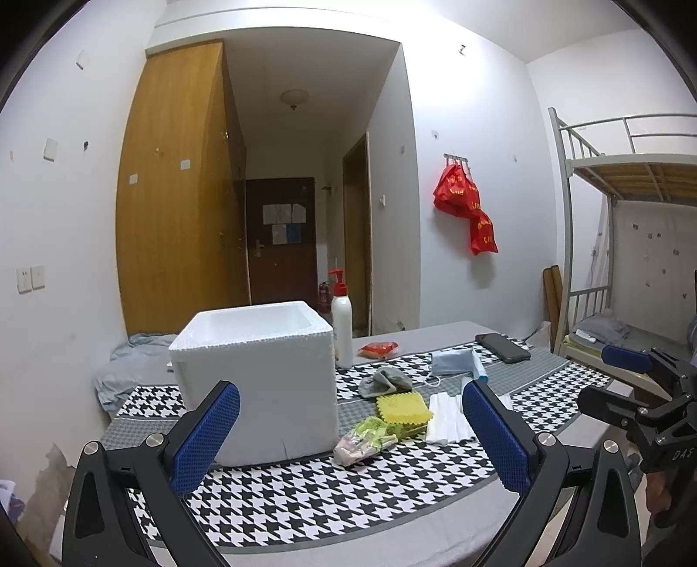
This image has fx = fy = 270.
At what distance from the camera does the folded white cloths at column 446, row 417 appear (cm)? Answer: 34.6 cm
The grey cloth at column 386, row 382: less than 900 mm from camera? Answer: yep
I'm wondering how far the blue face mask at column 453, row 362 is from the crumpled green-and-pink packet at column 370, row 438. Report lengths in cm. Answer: 26.1 cm
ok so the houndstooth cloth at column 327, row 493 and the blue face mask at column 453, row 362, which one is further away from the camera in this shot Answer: the blue face mask
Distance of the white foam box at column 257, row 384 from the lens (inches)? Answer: 10.0 in
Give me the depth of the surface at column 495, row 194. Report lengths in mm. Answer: 1621 mm
